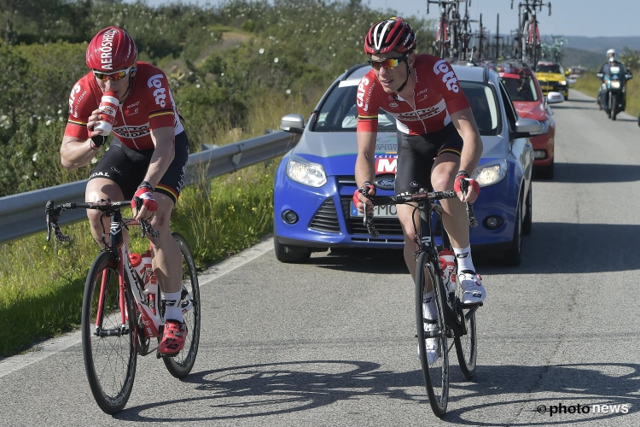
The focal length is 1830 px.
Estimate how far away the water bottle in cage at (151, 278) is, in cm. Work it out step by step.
Opposite edges: (148, 250), (153, 314)
Actual span ≈ 33.8 cm
Span in the image = √((153 − 148)² + (314 − 250)²) = 64 px
Distance = focal length × actual span / span in the image = 1830 × 33.8 / 64 = 966.5 cm
